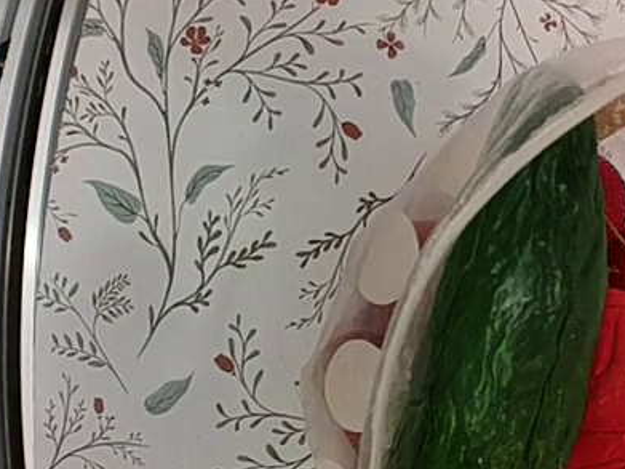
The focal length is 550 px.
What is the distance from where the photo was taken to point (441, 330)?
0.352 ft

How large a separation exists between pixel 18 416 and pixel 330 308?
17.9 cm

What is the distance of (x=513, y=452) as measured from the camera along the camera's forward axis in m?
0.10

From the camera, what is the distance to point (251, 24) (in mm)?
276

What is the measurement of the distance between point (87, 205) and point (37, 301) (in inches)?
2.19

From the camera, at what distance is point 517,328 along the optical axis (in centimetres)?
10.1

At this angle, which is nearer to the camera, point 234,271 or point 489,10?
point 234,271

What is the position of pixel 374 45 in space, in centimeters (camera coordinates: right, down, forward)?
(3.2, -10.2, 28.0)

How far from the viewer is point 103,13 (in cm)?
27.0

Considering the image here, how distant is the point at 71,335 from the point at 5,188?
8.6cm

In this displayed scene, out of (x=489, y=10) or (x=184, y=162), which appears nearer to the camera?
(x=184, y=162)

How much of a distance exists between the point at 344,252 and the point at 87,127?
14.8cm

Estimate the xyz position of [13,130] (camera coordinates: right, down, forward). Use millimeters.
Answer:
(-163, -56, 263)

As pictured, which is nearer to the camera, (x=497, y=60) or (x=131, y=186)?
(x=131, y=186)

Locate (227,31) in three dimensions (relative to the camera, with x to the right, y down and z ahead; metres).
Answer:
(-0.046, -0.107, 0.274)

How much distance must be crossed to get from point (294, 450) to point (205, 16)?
0.23m

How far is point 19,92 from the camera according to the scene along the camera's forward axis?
265 mm

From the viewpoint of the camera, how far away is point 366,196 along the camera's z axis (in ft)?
0.90

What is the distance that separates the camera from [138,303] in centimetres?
25.9

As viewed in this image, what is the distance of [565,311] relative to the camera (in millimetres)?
101

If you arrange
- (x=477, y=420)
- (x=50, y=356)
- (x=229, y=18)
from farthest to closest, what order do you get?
(x=229, y=18) → (x=50, y=356) → (x=477, y=420)

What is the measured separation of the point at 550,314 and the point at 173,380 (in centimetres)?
20.3

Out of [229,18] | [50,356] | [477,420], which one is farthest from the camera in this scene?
[229,18]
